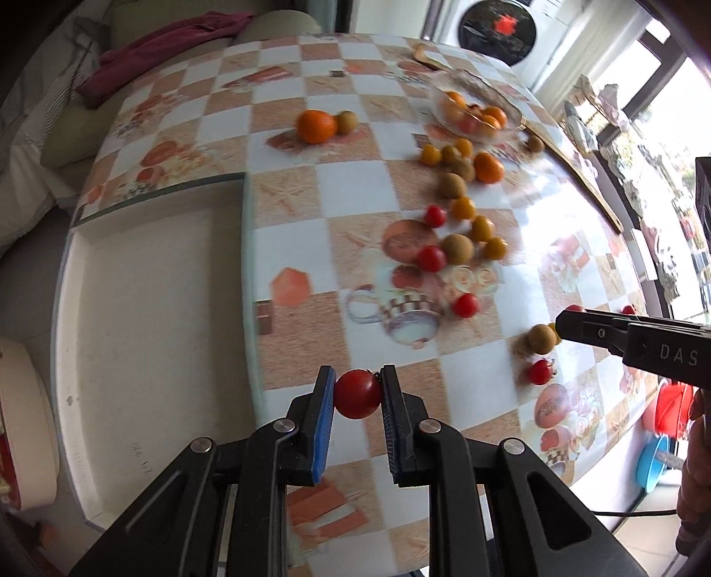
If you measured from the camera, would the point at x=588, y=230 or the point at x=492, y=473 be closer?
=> the point at x=492, y=473
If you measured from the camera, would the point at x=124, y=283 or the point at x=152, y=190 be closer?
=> the point at x=124, y=283
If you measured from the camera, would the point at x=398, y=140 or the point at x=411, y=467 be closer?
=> the point at x=411, y=467
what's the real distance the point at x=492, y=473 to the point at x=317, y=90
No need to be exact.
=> approx. 39 cm
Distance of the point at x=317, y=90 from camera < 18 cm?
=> no
